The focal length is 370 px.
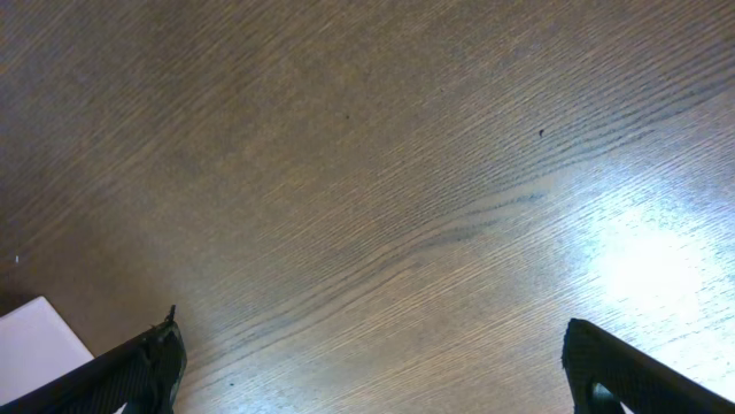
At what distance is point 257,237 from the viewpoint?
0.911 ft

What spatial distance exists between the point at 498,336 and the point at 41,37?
38.7 cm

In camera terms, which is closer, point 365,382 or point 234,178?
point 234,178

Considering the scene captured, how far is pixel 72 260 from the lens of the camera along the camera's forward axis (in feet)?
0.977

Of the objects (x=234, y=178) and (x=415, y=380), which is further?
(x=415, y=380)

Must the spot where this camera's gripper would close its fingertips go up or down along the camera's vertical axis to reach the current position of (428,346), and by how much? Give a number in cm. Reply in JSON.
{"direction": "down", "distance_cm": 7.6}

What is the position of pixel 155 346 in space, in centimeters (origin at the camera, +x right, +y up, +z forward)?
(-4.7, -3.2, 8.3)

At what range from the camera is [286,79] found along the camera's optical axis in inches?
9.60

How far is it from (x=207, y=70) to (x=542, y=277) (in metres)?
0.274

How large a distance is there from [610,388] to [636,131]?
21.7cm

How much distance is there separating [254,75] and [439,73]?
0.120 meters

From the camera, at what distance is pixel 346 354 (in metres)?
0.301

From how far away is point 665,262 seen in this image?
0.847 feet

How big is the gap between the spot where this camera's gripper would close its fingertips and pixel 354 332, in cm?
21.0

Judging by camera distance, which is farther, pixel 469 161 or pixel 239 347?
pixel 239 347

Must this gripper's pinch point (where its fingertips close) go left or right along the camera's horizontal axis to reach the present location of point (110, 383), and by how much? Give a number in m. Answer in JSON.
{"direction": "left", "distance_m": 0.047}

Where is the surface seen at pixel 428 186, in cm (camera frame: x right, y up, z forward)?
(4.4, 1.3, 25.6)

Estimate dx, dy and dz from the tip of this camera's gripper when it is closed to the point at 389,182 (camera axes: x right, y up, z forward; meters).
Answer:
(0.018, 0.051, 0.163)

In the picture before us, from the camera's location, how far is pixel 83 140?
268 mm

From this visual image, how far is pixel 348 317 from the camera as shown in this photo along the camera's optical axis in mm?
291

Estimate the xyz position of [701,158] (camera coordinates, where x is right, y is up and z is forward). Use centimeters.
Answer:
(21.6, 3.0, 23.6)

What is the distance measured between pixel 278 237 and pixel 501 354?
7.66 inches

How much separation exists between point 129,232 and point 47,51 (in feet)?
0.443

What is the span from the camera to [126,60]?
249mm

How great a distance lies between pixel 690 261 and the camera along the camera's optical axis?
257mm
